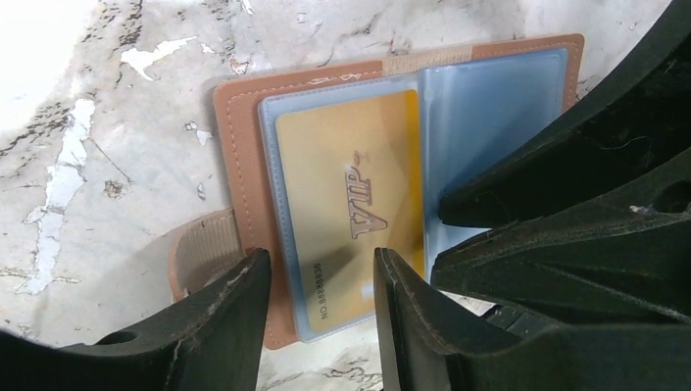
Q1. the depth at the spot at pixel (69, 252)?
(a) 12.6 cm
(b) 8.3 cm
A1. (a) 12.6 cm

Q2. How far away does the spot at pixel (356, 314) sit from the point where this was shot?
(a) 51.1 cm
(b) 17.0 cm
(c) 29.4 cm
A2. (b) 17.0 cm

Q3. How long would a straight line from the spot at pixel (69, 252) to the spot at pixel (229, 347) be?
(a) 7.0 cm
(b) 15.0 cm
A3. (a) 7.0 cm

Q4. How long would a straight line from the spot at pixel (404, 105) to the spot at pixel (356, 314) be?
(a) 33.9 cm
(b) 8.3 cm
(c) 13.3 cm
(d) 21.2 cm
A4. (b) 8.3 cm

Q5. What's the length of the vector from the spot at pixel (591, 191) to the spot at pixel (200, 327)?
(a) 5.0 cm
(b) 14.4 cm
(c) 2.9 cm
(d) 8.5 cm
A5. (b) 14.4 cm

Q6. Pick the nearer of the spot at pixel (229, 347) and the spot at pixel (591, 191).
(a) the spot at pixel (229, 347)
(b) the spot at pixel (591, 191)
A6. (a) the spot at pixel (229, 347)

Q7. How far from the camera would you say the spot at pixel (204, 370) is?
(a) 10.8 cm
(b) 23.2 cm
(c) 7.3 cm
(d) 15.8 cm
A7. (c) 7.3 cm

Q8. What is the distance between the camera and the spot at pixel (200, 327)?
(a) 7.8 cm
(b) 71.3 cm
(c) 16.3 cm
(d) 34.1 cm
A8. (a) 7.8 cm

